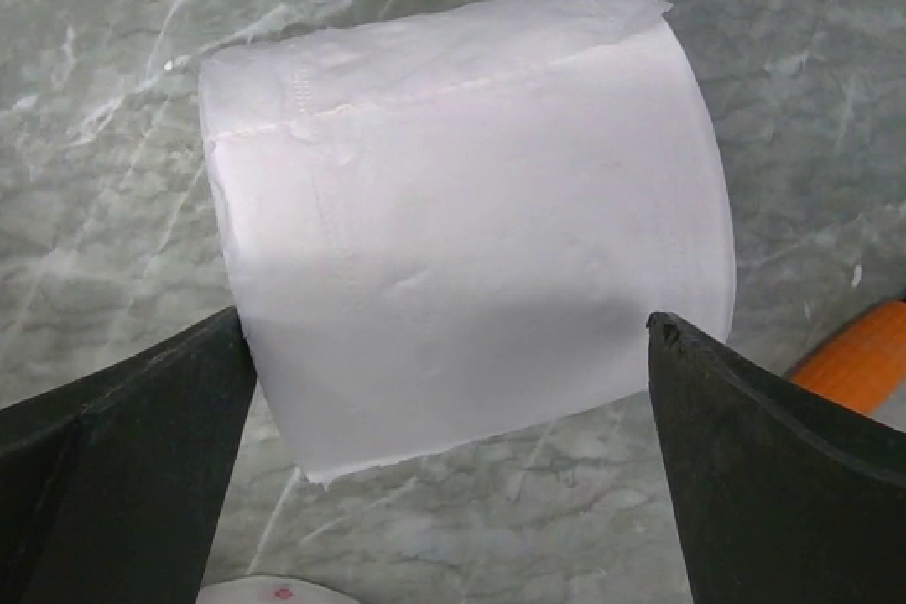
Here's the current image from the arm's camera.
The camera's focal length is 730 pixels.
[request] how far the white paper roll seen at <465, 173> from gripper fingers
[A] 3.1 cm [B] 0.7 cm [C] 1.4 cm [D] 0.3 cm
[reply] A
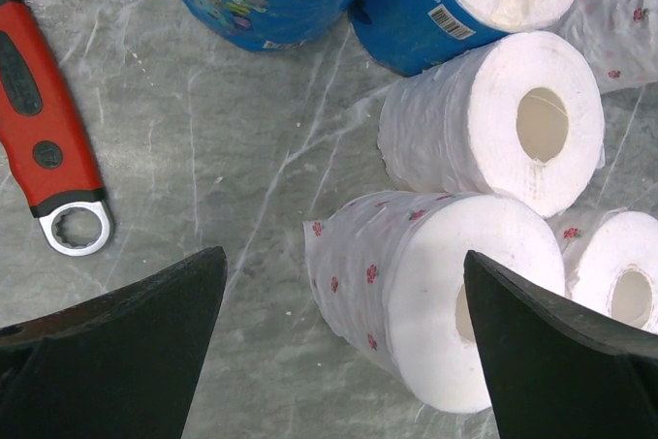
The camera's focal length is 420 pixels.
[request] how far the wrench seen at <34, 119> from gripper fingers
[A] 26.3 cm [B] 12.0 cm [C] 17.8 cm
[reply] C
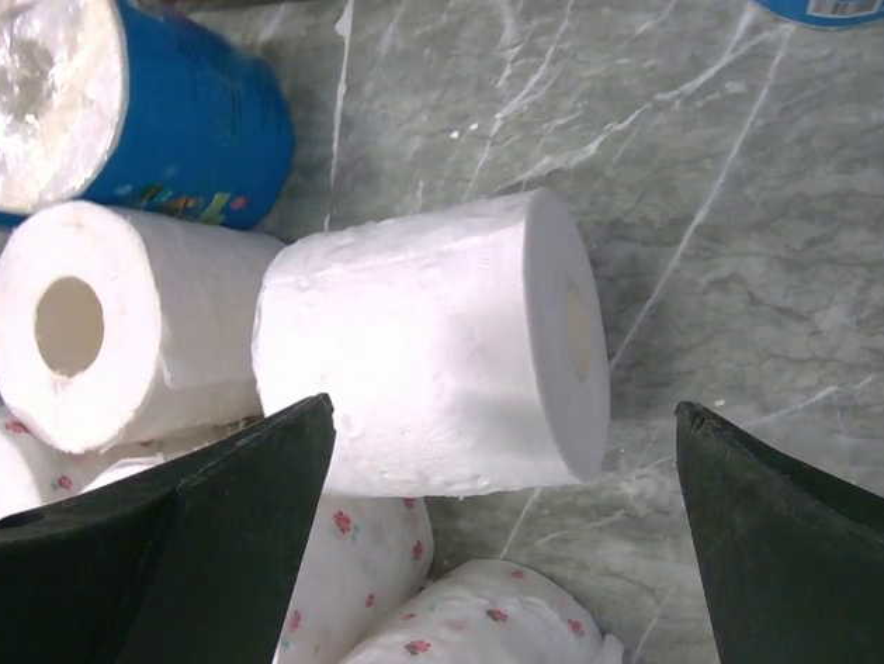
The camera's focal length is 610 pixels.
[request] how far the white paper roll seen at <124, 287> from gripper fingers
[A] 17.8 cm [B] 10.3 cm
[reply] A
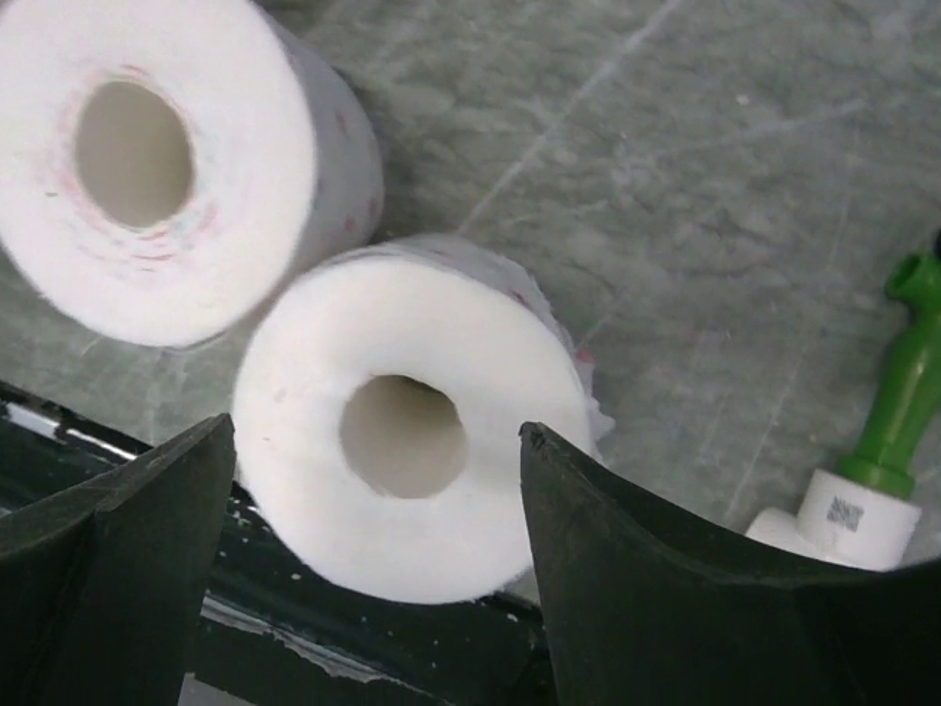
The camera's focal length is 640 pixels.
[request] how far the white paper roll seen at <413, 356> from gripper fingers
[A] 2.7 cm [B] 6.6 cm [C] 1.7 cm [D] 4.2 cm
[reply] D
